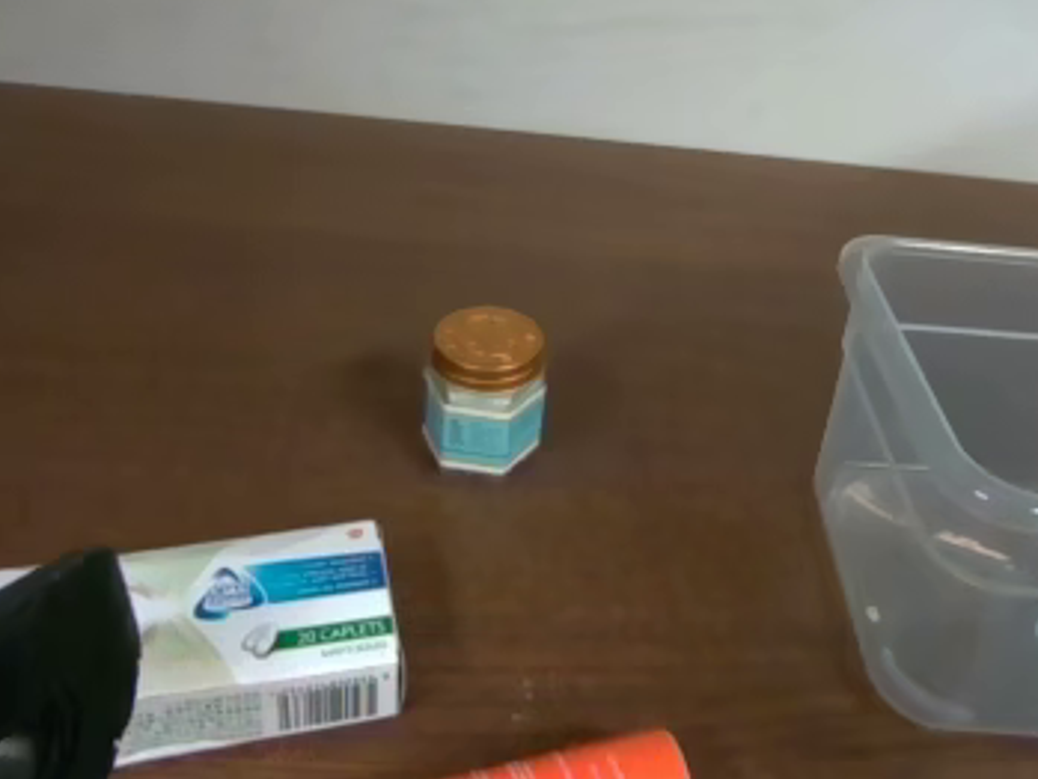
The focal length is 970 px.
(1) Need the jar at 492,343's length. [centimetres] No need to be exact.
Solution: 6 centimetres
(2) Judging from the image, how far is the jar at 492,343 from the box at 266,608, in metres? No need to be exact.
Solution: 0.11 metres
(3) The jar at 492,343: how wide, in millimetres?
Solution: 41 millimetres
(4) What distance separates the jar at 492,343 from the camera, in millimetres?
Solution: 338 millimetres
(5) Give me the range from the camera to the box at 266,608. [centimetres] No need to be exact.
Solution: 26 centimetres
